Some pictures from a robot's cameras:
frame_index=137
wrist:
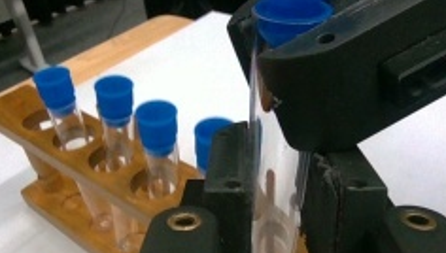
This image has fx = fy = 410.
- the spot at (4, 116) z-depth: 0.241 meters
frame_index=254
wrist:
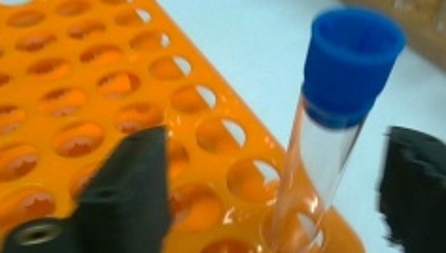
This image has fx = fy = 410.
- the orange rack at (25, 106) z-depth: 0.158 meters
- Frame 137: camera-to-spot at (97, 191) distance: 0.194 meters
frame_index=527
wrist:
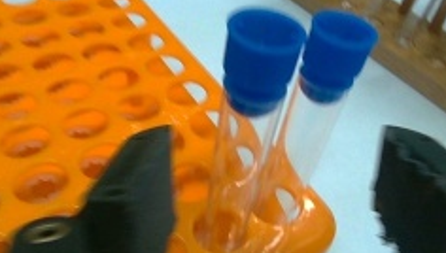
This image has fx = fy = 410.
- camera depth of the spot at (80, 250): 0.064 meters
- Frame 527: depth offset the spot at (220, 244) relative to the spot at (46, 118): -0.037 meters
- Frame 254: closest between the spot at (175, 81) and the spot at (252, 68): The spot at (175, 81)
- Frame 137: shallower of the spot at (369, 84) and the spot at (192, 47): The spot at (369, 84)
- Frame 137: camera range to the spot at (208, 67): 0.446 meters
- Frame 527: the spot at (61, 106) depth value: 0.171 meters
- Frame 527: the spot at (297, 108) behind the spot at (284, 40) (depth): 0.024 meters
